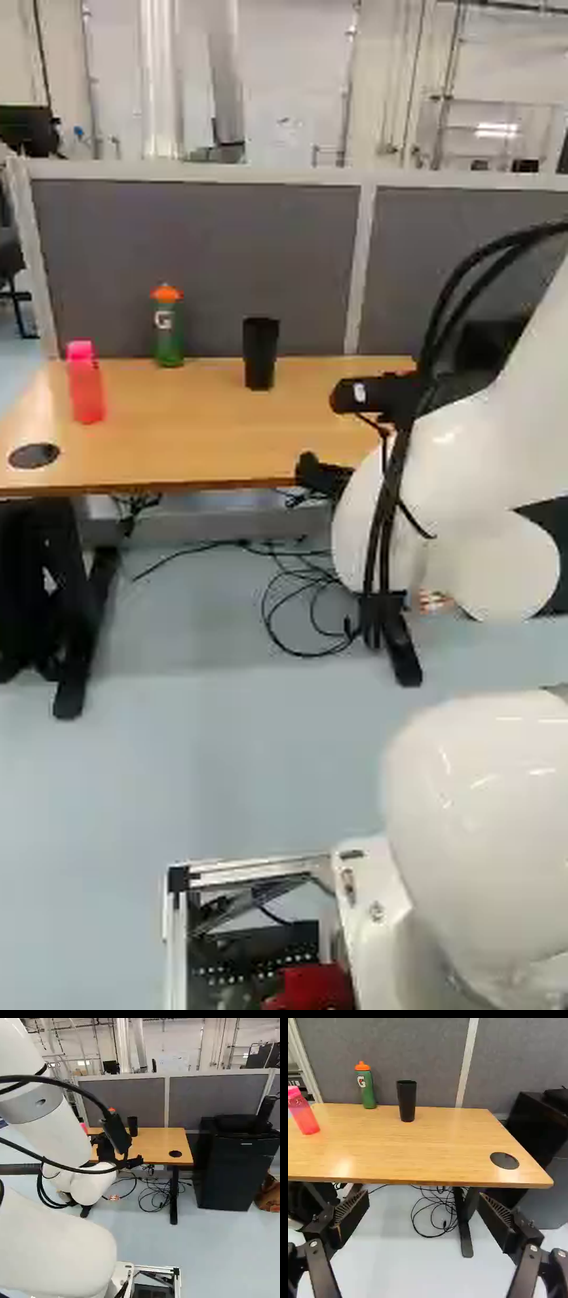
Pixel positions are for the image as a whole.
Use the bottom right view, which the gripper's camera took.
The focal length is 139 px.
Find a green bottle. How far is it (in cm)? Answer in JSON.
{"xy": [366, 1087], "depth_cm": 71.8}
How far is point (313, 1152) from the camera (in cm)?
47.2
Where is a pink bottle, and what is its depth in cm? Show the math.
Location: (302, 1111)
Endpoints: (292, 1115), (309, 1104)
Span in pixels = sqrt((309 - 292)^2 + (1115 - 1104)^2) = 20 px
Actual span: about 7.2 cm
Depth = focal length * actual span / span in pixels = 139 * 7.2 / 20 = 50.0 cm
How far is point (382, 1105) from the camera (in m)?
0.84
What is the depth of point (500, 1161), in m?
0.47
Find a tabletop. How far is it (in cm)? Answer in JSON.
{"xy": [429, 1149], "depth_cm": 51.0}
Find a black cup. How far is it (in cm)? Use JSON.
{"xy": [406, 1099], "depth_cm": 60.7}
